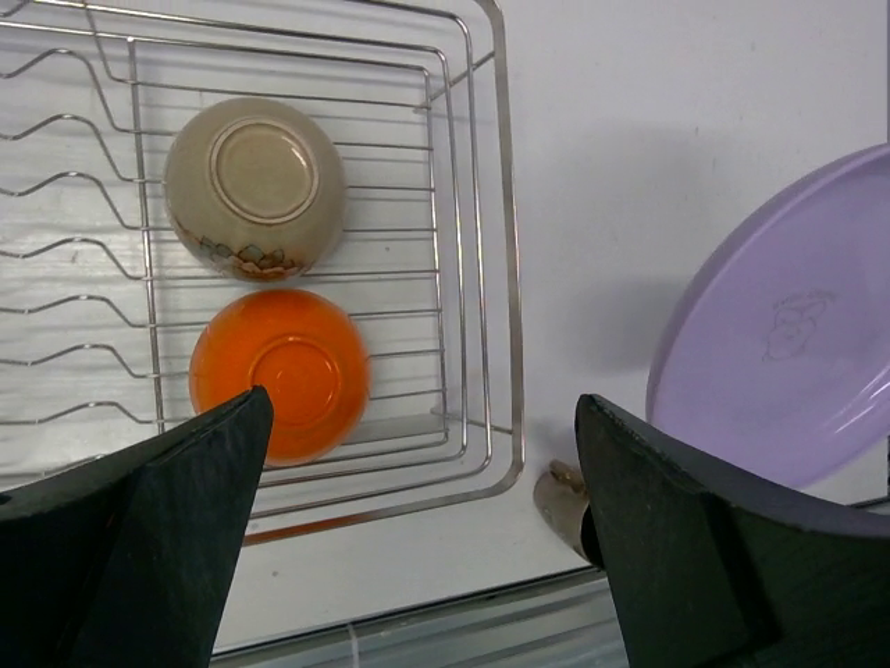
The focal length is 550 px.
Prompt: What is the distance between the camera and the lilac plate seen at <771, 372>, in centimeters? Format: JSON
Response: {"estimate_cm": 27.8}

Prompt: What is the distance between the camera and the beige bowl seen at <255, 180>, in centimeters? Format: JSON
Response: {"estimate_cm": 29.6}

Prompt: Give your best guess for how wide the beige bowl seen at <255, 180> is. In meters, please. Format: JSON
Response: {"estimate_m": 0.100}

